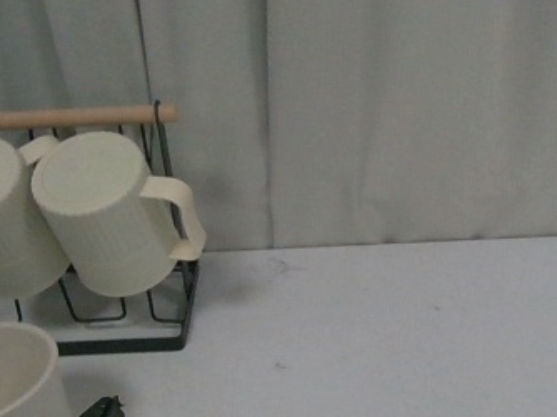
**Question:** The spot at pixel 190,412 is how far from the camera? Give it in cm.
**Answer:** 46.3 cm.

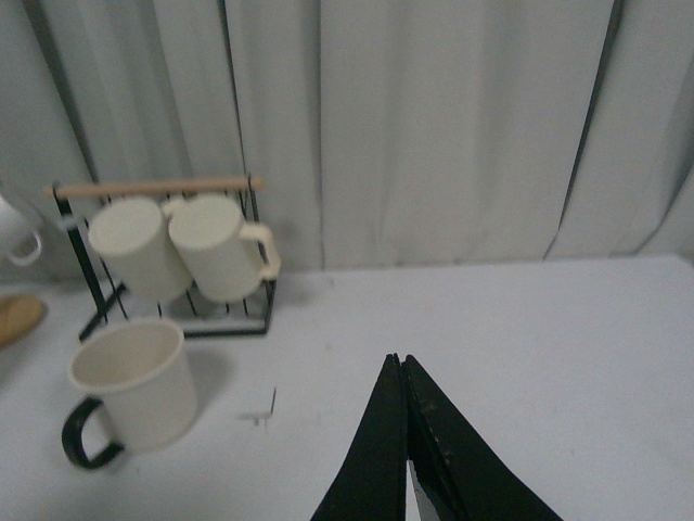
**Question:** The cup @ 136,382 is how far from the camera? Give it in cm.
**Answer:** 33.8 cm.

